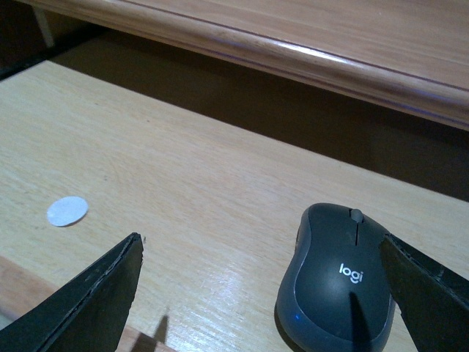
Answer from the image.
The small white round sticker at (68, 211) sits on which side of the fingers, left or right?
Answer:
Confirmed: left.
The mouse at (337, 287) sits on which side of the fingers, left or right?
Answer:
Confirmed: right.
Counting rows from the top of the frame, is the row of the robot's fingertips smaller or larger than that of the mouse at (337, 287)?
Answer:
The row number is smaller for the robot's fingertips.
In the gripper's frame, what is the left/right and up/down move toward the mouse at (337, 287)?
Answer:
Move 4.1 centimetres to the right and 4.4 centimetres down.
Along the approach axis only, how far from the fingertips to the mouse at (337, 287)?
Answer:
Close to 1.9 centimetres.
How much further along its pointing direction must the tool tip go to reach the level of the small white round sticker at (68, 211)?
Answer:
8.0 centimetres along the approach axis.
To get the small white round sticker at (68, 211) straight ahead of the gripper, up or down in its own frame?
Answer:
Go down.
